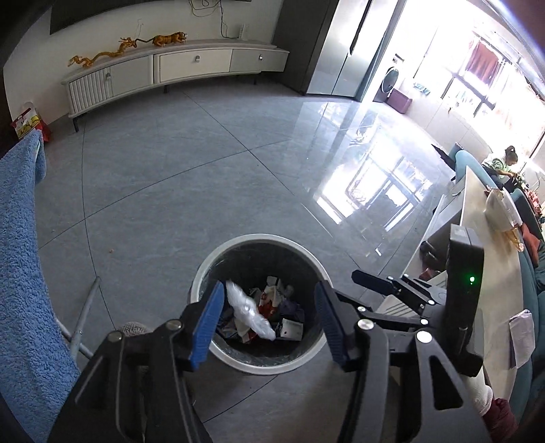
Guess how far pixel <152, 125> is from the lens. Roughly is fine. 920 mm
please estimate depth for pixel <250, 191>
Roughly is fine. 787 mm
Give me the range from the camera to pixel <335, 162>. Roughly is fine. 1039 mm
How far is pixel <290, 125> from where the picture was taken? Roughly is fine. 1161 mm
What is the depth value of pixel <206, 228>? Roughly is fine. 659 mm
